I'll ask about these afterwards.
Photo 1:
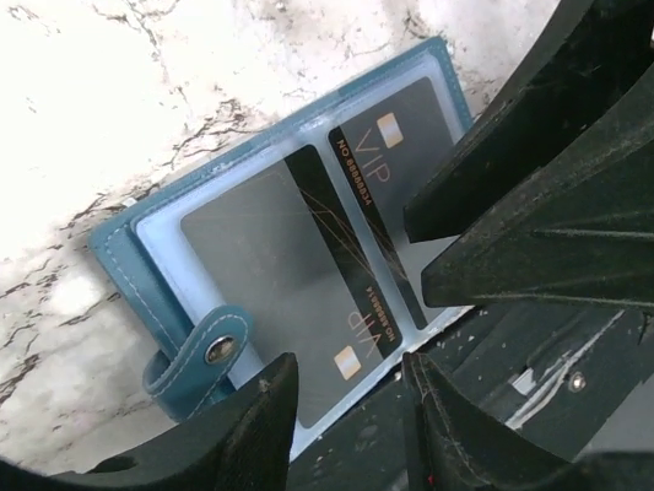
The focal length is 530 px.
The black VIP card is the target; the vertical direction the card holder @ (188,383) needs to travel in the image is up.
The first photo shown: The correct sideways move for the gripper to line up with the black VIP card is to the left.
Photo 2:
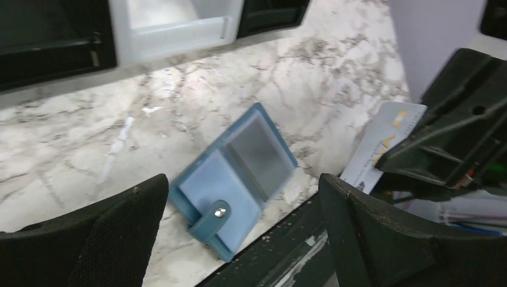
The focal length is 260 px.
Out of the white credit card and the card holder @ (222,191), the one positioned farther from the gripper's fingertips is the card holder.
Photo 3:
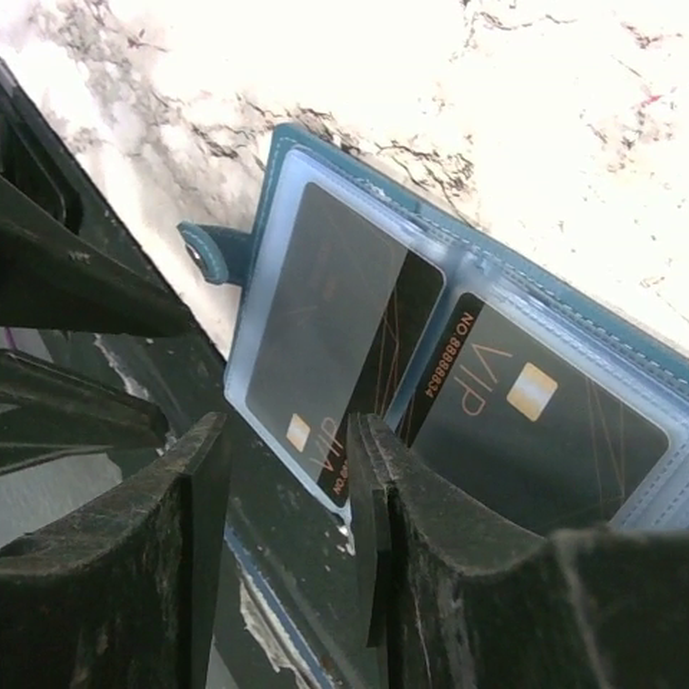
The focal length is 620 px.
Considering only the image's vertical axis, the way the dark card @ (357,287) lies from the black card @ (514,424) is up.
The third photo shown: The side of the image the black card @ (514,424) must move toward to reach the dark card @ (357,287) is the left.
